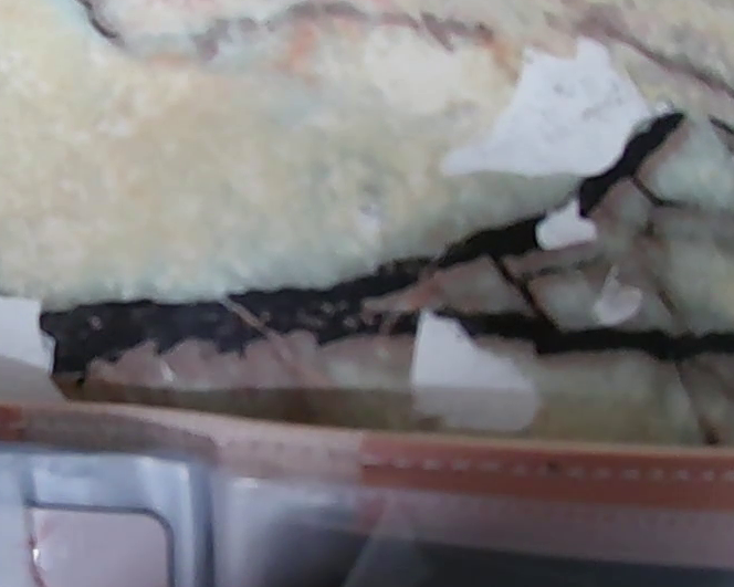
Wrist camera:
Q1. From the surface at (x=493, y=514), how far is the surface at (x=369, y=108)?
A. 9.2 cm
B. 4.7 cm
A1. B. 4.7 cm

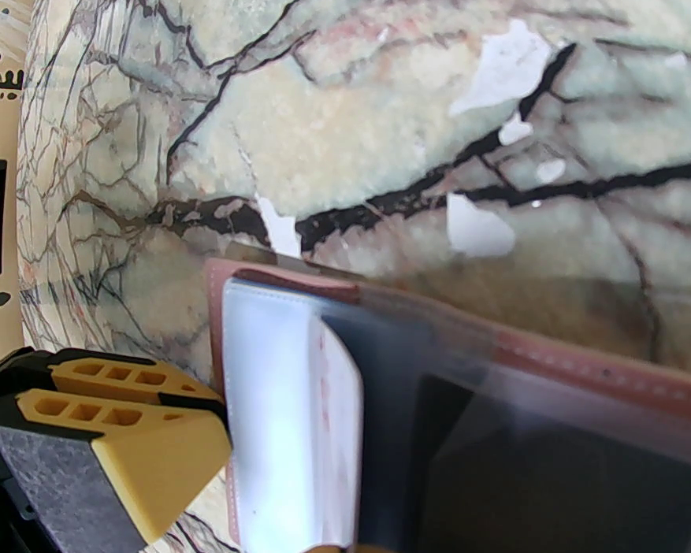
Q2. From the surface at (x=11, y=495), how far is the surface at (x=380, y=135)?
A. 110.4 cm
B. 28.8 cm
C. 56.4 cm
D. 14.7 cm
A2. D. 14.7 cm

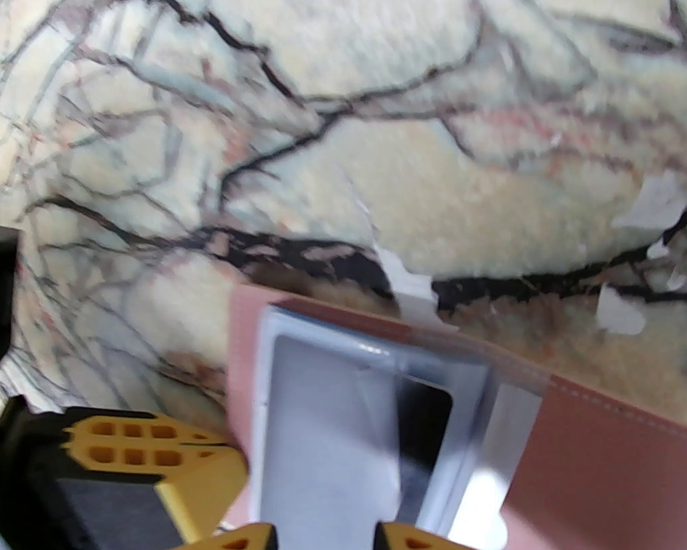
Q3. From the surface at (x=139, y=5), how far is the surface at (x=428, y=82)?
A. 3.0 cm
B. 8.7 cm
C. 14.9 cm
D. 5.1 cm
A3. C. 14.9 cm

